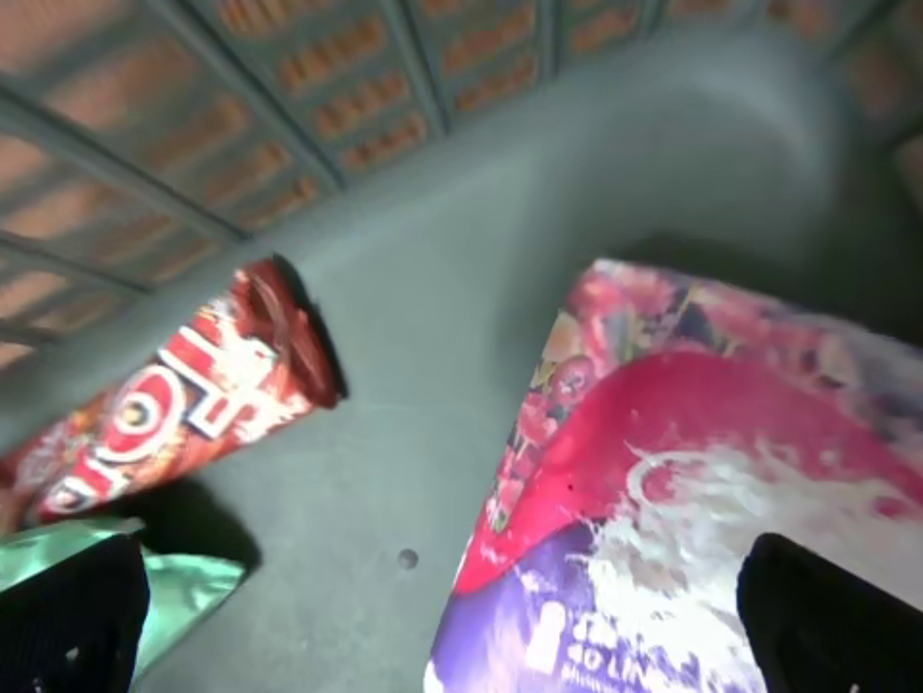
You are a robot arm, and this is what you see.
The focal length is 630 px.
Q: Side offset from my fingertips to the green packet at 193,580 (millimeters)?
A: 76 millimeters left.
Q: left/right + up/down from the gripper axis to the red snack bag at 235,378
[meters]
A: 0.063 meters left / 0.021 meters down.
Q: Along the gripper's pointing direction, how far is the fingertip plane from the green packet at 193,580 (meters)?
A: 0.070 meters.
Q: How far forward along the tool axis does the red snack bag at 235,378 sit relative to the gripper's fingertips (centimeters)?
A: 9.8 centimeters.
